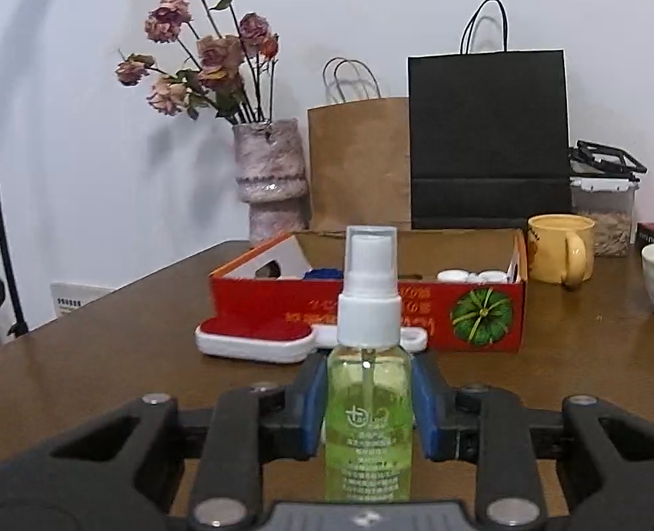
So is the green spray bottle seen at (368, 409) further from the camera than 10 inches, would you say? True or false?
False

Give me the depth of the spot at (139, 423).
3.3 inches

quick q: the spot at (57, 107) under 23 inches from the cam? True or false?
False

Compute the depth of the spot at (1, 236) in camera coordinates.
37.4 inches

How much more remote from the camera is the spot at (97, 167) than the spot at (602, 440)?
45.5 inches

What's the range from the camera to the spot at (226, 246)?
40.2 inches

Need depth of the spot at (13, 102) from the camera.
52.3 inches

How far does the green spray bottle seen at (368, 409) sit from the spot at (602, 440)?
2.8 inches

